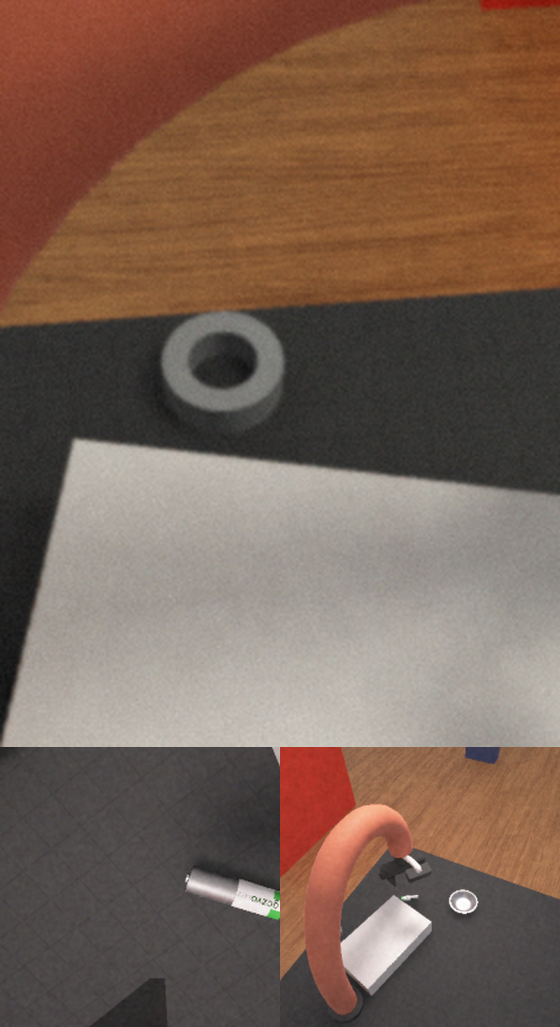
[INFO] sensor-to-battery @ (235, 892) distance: 19.4 cm
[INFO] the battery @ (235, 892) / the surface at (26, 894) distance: 11.1 cm
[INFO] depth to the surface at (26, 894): 23.4 cm
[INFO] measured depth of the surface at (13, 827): 22.2 cm
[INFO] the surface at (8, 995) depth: 26.0 cm
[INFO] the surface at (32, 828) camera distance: 22.0 cm
